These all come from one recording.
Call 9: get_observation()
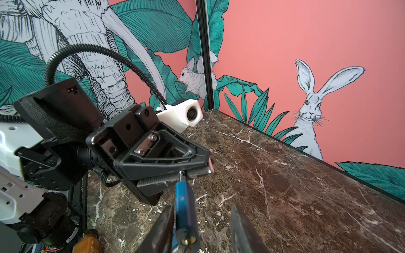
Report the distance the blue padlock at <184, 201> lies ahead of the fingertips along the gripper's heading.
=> 0.007 meters
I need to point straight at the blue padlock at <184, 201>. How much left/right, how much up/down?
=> left by 0.011 meters and up by 0.001 meters
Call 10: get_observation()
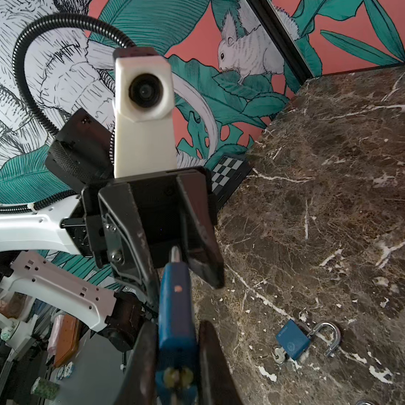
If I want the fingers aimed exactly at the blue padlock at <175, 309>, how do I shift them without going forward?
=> right by 0.002 meters and up by 0.020 meters
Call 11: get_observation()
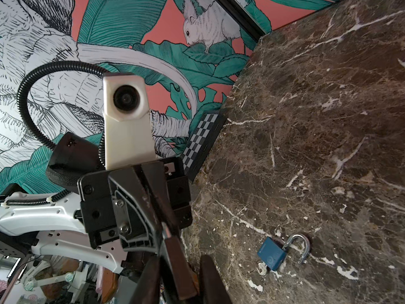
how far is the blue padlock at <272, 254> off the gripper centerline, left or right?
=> right by 0.154 meters
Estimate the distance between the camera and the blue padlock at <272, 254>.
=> 0.302 meters
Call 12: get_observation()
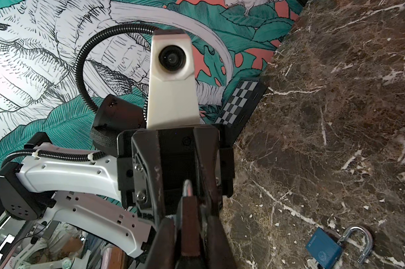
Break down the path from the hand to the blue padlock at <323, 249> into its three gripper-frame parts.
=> right by 0.184 meters, down by 0.212 meters and forward by 0.119 meters
